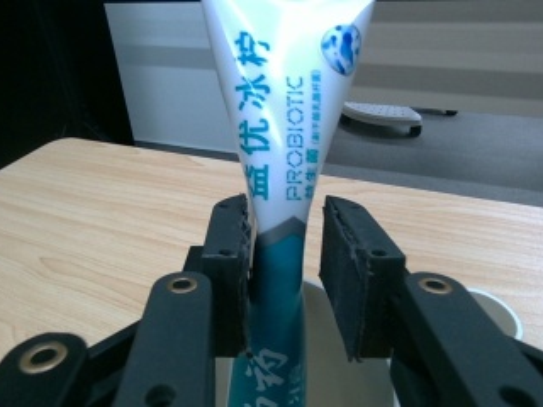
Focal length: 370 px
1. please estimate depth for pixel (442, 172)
1.57 meters.
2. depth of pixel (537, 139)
1.79 meters.
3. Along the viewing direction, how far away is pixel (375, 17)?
1.17 meters.
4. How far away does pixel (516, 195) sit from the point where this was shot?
1.42 meters.
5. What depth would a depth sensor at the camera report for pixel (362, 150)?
1.75 meters.
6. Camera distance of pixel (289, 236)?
0.09 meters.
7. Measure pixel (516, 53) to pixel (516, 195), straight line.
0.55 meters.
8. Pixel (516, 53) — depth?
1.11 meters.
